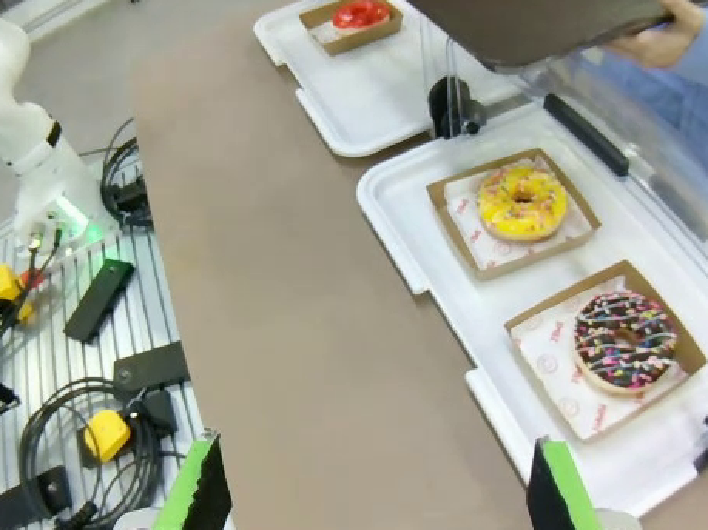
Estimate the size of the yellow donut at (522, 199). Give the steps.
Actual size ≈ 9.2 cm
Edge pixels: (478, 204), (566, 204)
Apparent size = 566 - 478 = 88 px
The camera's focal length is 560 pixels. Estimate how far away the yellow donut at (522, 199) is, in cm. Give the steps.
Depth = focal length · actual size / apparent size = 560 · 9.2 / 88 = 58.5 cm
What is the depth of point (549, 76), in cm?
41.7
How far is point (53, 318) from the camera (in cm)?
84.8
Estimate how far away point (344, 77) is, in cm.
77.5
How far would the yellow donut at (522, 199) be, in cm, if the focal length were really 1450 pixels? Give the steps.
Depth = focal length · actual size / apparent size = 1450 · 9.2 / 88 = 151.6 cm
